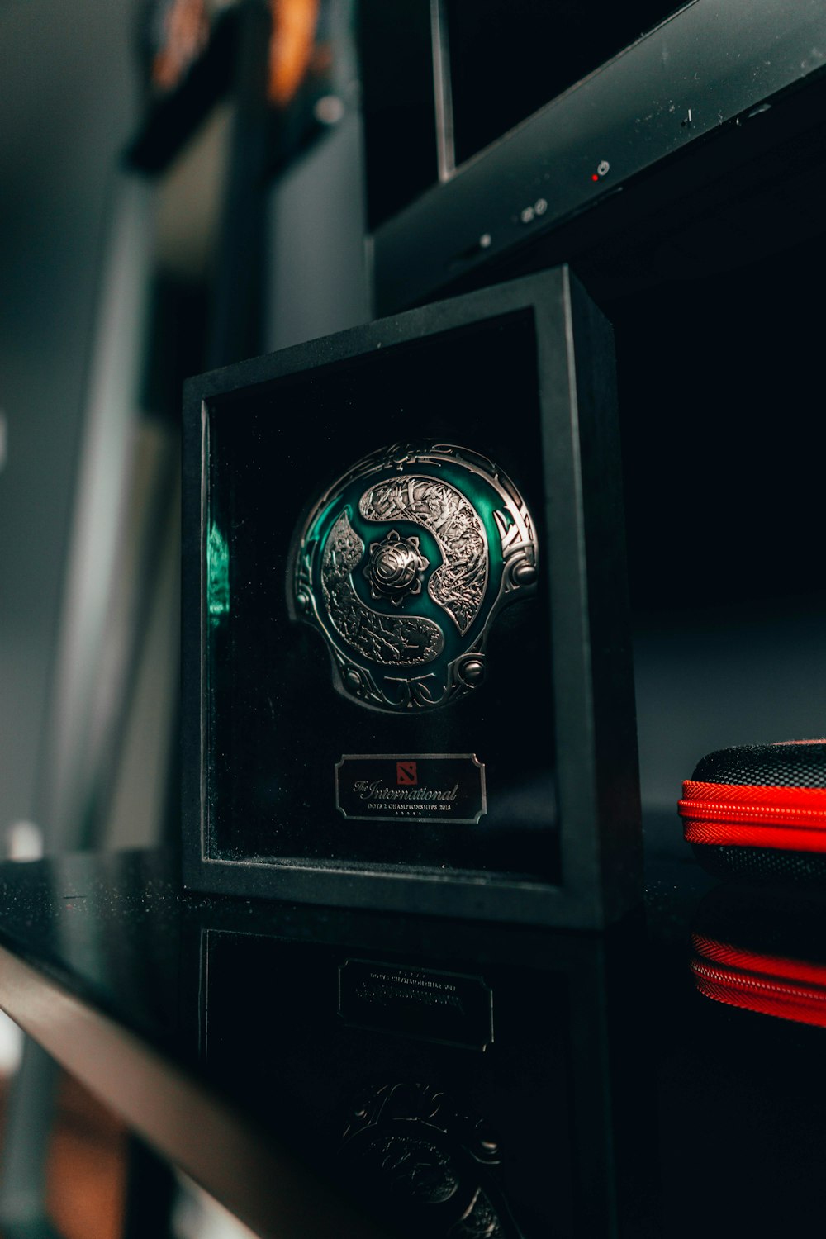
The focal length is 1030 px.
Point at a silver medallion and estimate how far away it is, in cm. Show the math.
Position in the image: (412, 572)
Edge pixels: (366, 704), (457, 446)
Span in pixels = √((457 − 366)² + (704 − 446)²) = 274 px
Physical span ≈ 10.1 cm
Depth = focal length × physical span ÷ span in pixels = 1030 × 10.1 ÷ 274 = 38.0 cm
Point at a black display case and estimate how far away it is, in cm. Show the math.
Position in the image: (411, 619)
Edge pixels: (406, 907), (426, 307)
Span in pixels = √((426 − 406)² + (907 − 307)²) = 600 px
Physical span ≈ 21.7 cm
Depth = focal length × physical span ÷ span in pixels = 1030 × 21.7 ÷ 600 = 37.3 cm
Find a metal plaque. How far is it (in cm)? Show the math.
Position in the image: (411, 787)
Edge pixels: (336, 785), (484, 788)
Span in pixels = √((484 − 336)² + (788 − 785)²) = 148 px
Physical span ≈ 5.3 cm
Depth = focal length × physical span ÷ span in pixels = 1030 × 5.3 ÷ 148 = 36.9 cm
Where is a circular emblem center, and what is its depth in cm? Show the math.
Position in the image: (396, 567)
Edge pixels: (389, 600), (401, 534)
Span in pixels = √((401 − 389)² + (600 − 534)²) = 67 px
Physical span ≈ 2.4 cm
Depth = focal length × physical span ÷ span in pixels = 1030 × 2.4 ÷ 67 = 36.9 cm
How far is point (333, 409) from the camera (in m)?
0.394
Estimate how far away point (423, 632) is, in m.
0.376
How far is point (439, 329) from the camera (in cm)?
34.4
